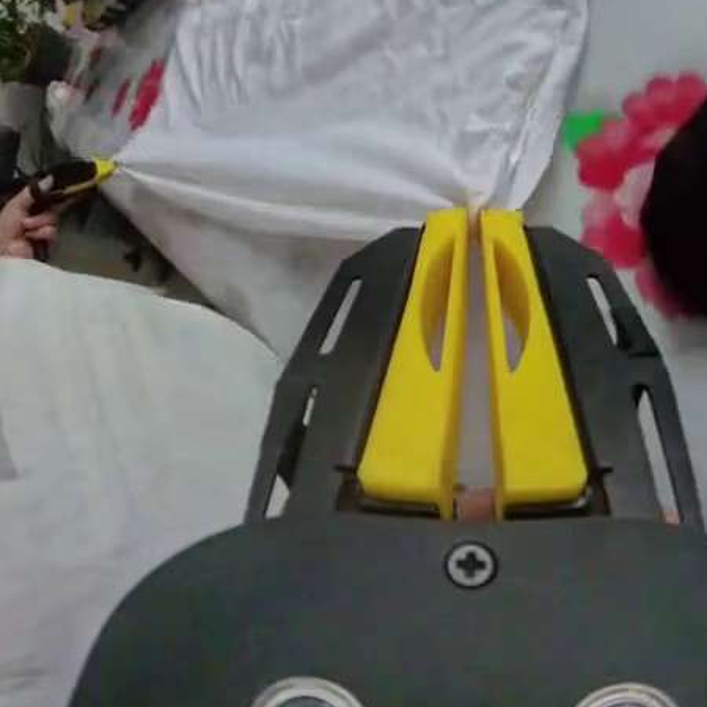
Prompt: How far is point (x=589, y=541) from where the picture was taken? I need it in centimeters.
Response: I'd estimate 5.0 cm.

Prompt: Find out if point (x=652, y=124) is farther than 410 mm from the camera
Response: no

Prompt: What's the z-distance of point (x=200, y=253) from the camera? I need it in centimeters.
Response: Roughly 52.9 cm from the viewpoint.

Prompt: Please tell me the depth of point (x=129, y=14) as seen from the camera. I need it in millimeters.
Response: Estimated at 930 mm.

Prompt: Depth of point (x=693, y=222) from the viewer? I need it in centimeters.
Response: About 17.2 cm.

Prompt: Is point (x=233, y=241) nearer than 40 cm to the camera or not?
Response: no

